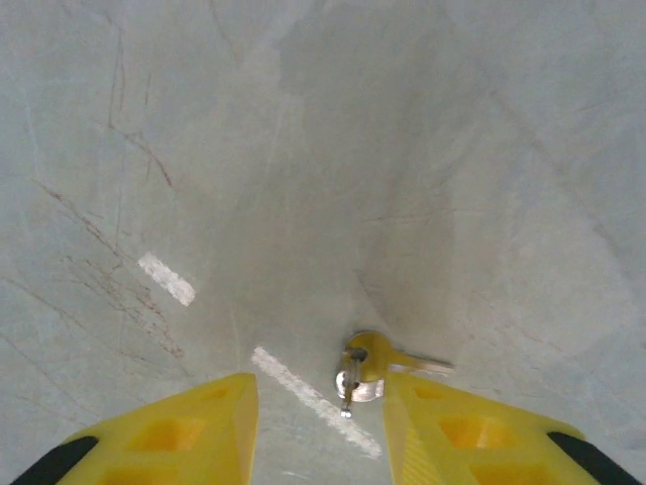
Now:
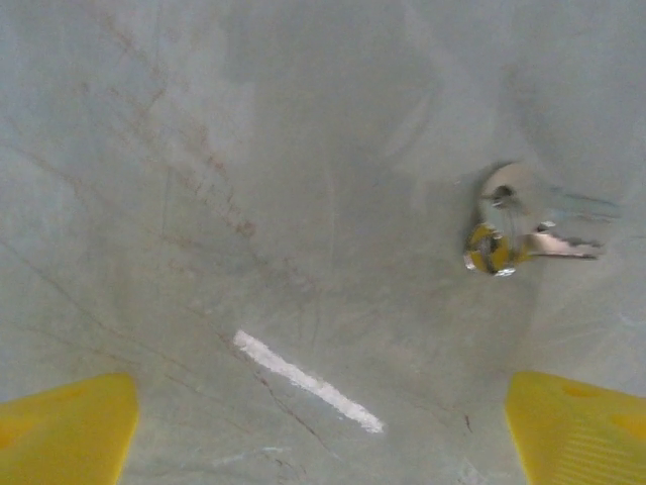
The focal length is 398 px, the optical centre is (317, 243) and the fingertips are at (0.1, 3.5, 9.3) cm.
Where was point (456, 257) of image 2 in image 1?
[330, 386]
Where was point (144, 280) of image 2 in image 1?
[106, 376]
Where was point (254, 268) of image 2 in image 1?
[184, 378]
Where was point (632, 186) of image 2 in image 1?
[462, 352]
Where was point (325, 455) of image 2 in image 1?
out of view
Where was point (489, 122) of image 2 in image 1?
[348, 303]
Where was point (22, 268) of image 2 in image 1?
[21, 360]
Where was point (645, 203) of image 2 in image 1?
[473, 365]
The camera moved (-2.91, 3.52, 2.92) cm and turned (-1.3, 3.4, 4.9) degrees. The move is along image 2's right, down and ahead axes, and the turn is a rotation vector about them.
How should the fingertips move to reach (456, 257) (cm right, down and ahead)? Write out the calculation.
In image 1: (330, 386)
Lens distortion: small
Without the rotation = (330, 386) rotated by (1.3, -3.4, -4.9) degrees = (318, 375)
Disparity in x = 318 - 456 = -138 px
Pixels from centre = 318 - 317 = 1 px
Depth = (focal length × move right - pixels from centre × move ahead) / disparity = (398 × (-2.91) - 1 × 2.92) / (-138) = (-1158.18 - 2.92) / (-138) = -1161.1 / (-138) = 8.4 cm
Right of the camera = (x - centre x) × depth / focal length = (456 - 317) × 8.4 / 398 = 2.9 cm
Down from the camera = (y - centre y) × depth / focal length = (257 - 243) × 8.4 / 398 = 0.3 cm
Offset = (right, down, depth) - fingertips = (2.9, 0.3, 8.4) - (0.1, 3.5, 9.3) = (2.8, -3.2, -0.9) cm
Between the fingers? no
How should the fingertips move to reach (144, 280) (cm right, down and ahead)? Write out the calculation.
In image 1: (106, 376)
Lens distortion: small
Without the rotation = (106, 376) rotated by (1.3, -3.4, -4.9) degrees = (89, 389)
Disparity in y = 389 - 280 = 109 px
Pixels from centre = 389 - 243 = 146 px
Depth = (focal length × move down - pixels from centre × move ahead) / disparity = (398 × 3.52 - 146 × 2.92) / 109 = (1400.96 - 426.32) / 109 = 974.64 / 109 = 8.9 cm
Right of the camera = (x - centre x) × depth / focal length = (144 - 317) × 8.9 / 398 = -3.9 cm
Down from the camera = (y - centre y) × depth / focal length = (280 - 243) × 8.9 / 398 = 0.8 cm
Offset = (right, down, depth) - fingertips = (-3.9, 0.8, 8.9) - (0.1, 3.5, 9.3) = (-4.0, -2.7, -0.4) cm
Between the fingers? no
